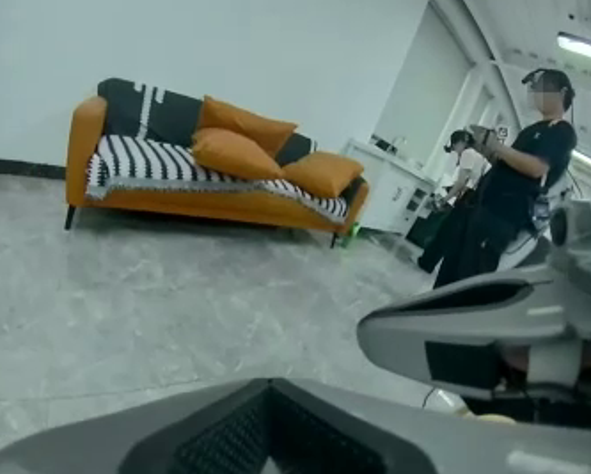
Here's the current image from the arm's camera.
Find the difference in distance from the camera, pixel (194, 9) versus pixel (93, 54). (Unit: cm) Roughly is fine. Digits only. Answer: 16
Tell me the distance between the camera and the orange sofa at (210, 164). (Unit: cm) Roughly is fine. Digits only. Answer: 104
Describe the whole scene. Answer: An orange sofa with cushions and a striped throw stands against a pale wall on a grey tiled floor. On the right, two people in dark caps stand near a white cabinet. Grey and black robot parts fill the bottom and lower right of the tilted view.
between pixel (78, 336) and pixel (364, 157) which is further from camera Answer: pixel (364, 157)
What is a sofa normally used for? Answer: It is used for sitting or lounging on.
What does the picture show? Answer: A tilted view of a room with an orange sofa against a pale wall, two people standing on the right, and grey gripper parts in the foreground.
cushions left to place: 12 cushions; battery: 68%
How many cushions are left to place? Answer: There are 12 cushions left to place.
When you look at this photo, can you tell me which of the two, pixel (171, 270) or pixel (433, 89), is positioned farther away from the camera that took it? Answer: pixel (433, 89)
